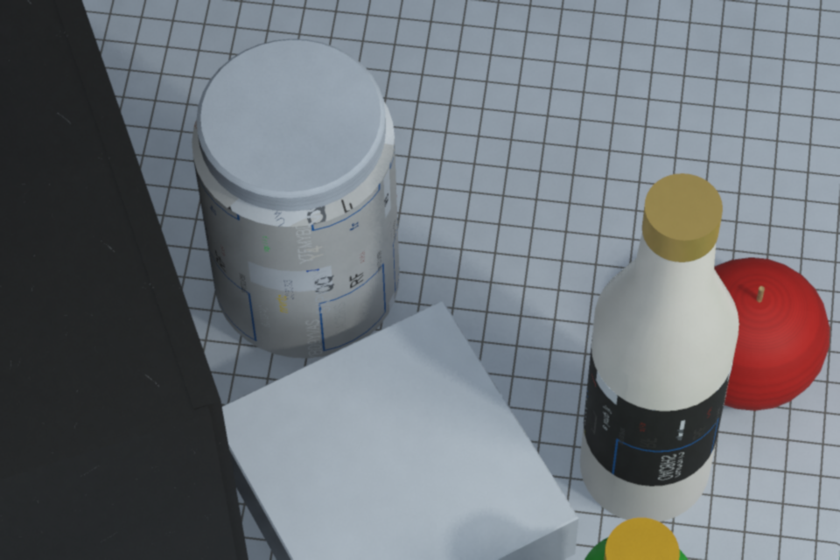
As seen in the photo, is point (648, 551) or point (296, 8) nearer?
point (648, 551)

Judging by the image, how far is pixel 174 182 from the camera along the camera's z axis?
1.280 meters

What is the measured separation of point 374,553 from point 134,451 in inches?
9.93

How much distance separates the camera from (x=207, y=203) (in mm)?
1142

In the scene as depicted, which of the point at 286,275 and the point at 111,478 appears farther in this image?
the point at 286,275

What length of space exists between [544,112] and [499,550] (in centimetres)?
25.8

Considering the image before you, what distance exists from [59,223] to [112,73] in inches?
15.06

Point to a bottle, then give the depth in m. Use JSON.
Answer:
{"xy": [661, 360], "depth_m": 1.059}

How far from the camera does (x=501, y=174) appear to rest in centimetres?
128.0

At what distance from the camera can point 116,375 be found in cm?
90.9

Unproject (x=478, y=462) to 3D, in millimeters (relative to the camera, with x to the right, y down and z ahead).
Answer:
(26, 81, 1159)

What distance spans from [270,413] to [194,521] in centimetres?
20.4

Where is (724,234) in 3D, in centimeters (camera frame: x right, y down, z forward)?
(14.7, -2.2, 126.2)

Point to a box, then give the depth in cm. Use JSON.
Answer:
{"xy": [395, 456], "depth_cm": 116.1}

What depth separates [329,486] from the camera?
1154 millimetres

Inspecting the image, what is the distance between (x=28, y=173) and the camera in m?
0.950

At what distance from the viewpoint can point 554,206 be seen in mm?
1271

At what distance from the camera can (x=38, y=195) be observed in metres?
0.945
